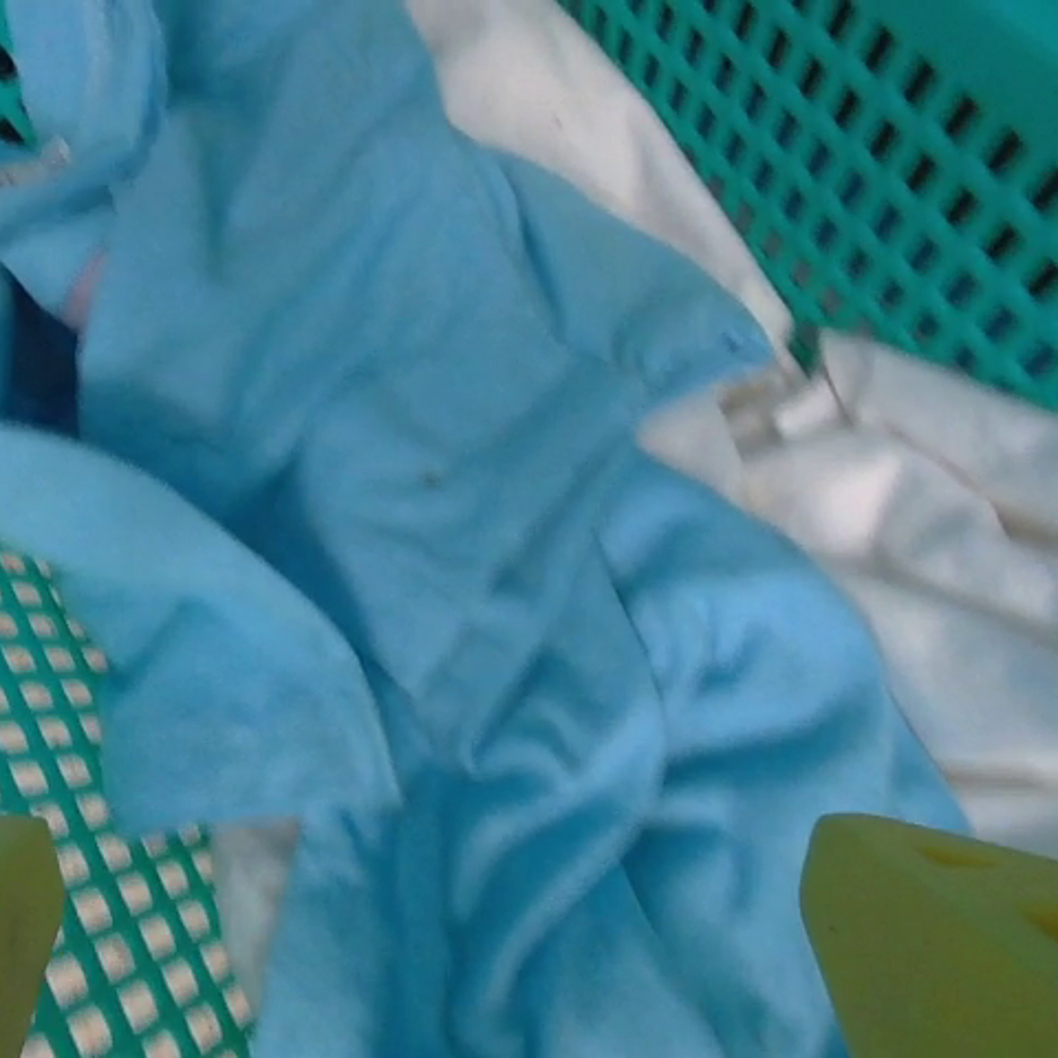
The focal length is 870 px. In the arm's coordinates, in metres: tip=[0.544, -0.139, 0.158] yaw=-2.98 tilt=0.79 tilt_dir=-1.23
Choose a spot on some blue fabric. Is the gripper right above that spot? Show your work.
Blue fabric: at (404, 607)
Where the gripper would land: (500, 839)
Gap right in the image: about -0.019 m
Gap up in the image: about 0.048 m
Image right, in the arm's axes = (cos(yaw), sin(yaw)) = (cos(-2.98), sin(-2.98)) = (-0.987, -0.161)
Image up, in the arm's axes = (-sin(yaw), cos(yaw)) = (0.161, -0.987)
Move = gap right * image right + gap up * image up = -0.019 * (-0.987, -0.161) + 0.048 * (0.161, -0.987) = (0.026, -0.044) m
Target = tip + move = (0.544, -0.139) + (0.026, -0.044) = (0.570, -0.183) m
Length of the move = sqrt(0.026^2 + (-0.044)^2) = 0.051 m
Lined up (within 0.02 m)? 0.051 >= 0.02, so no
